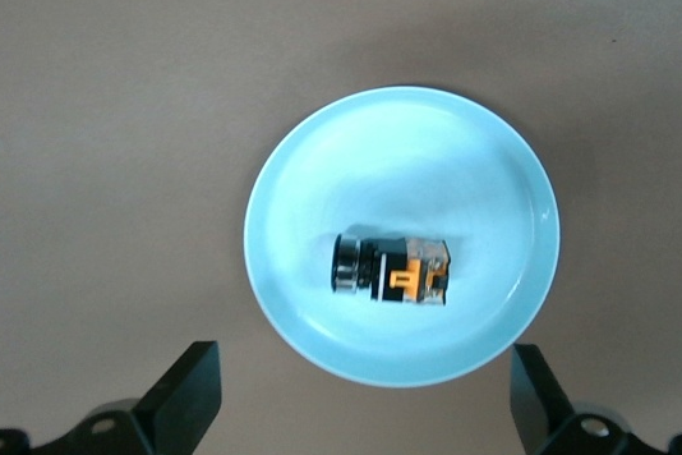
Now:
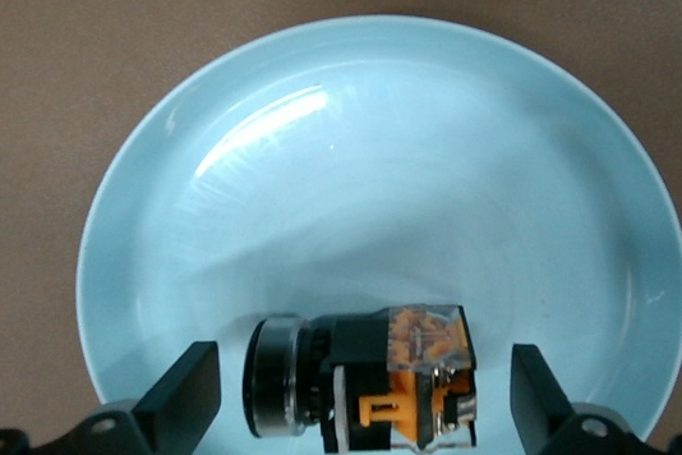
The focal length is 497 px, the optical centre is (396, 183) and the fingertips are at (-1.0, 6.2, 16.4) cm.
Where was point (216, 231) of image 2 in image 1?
[316, 189]
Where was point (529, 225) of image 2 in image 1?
[482, 196]
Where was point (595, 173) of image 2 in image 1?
[516, 169]
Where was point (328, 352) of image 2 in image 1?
[377, 248]
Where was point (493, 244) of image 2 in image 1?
[462, 205]
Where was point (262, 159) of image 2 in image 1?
[343, 154]
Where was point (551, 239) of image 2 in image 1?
[492, 204]
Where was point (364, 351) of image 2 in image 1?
[395, 248]
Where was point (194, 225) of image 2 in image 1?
[304, 185]
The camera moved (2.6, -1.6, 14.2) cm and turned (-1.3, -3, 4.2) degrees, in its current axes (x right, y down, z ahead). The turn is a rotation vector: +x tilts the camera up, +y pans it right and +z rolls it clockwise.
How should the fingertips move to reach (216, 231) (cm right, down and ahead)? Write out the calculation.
Same point in image 1: (316, 189)
Lens distortion: small
With the camera's turn undone = (316, 189) rotated by (1.3, 3, -4.2) degrees = (343, 183)
Disparity in x = 343 - 216 = 127 px
Pixels from centre = 343 - 396 = -53 px
Depth = (focal length · move right - pixels from centre · move ahead) / disparity = (497 · 2.6 - (-53) · 14.2) / 127 = (1292.2 - (-752.6)) / 127 = 2044.8 / 127 = 16.1 cm
Right of the camera = (x - centre x) · depth / focal length = (216 - 396) · 16.1 / 497 = -5.8 cm
Down from the camera = (y - centre y) · depth / focal length = (231 - 183) · 16.1 / 497 = 1.6 cm
Offset = (right, down, depth) - fingertips = (-5.8, 1.6, 16.1) - (-1.0, 6.2, 16.4) = (-4.8, -4.6, -0.3) cm
If I closed now, would that point be between the fingertips? no
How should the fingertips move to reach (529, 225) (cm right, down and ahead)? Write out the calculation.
Same point in image 1: (482, 196)
Lens distortion: small
With the camera's turn undone = (482, 196) rotated by (1.3, 3, -4.2) degrees = (509, 177)
Disparity in y = 177 - 225 = -48 px
Pixels from centre = 177 - 183 = -6 px
Depth = (focal length · move down - pixels from centre · move ahead) / disparity = (497 · (-1.6) - (-6) · 14.2) / (-48) = (-795.2 - (-85.2)) / (-48) = -710 / (-48) = 14.8 cm
Right of the camera = (x - centre x) · depth / focal length = (529 - 396) · 14.8 / 497 = 4.0 cm
Down from the camera = (y - centre y) · depth / focal length = (225 - 183) · 14.8 / 497 = 1.3 cm
Offset = (right, down, depth) - fingertips = (4.0, 1.3, 14.8) - (-1.0, 6.2, 16.4) = (5.0, -4.9, -1.6) cm
If I closed now, would that point be between the fingertips? no
